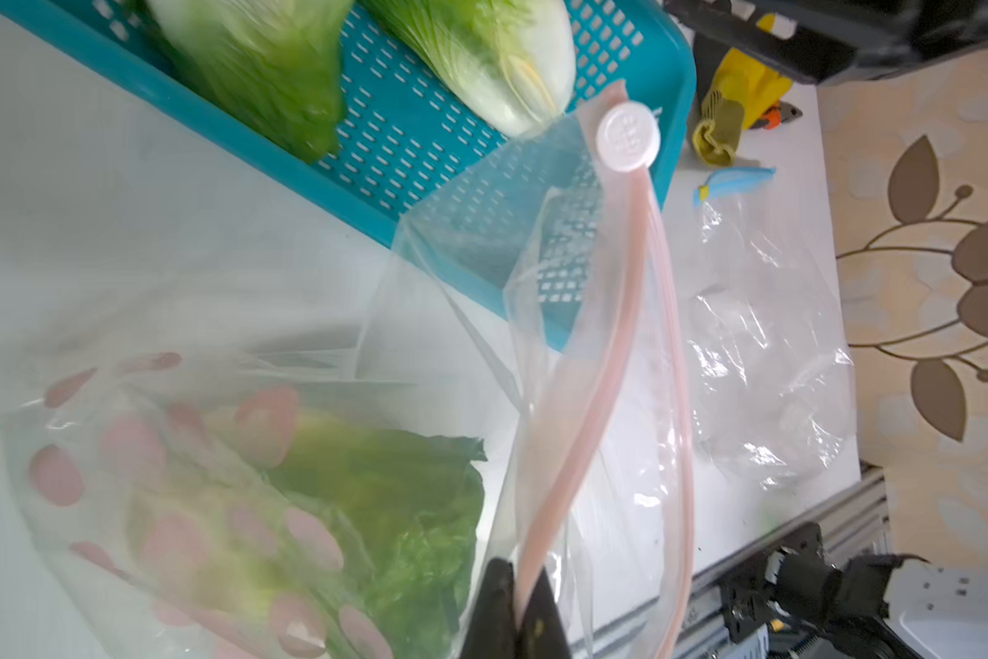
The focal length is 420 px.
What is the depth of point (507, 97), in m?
0.31
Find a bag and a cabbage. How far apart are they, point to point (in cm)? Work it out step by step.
Bag: pixel (762, 322), depth ~ 52.8 cm
Cabbage: pixel (487, 25), depth ~ 27.4 cm
Gap across the image ~ 37.1 cm
Depth gap = 52.8 - 27.4 = 25.4 cm
Straight-line distance = sqrt(gap across the image**2 + depth gap**2) = sqrt(37.1**2 + 25.4**2) = 45.0 cm
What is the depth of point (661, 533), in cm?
42.6
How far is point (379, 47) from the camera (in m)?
0.32
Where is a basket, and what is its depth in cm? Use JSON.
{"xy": [412, 137], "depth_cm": 32.6}
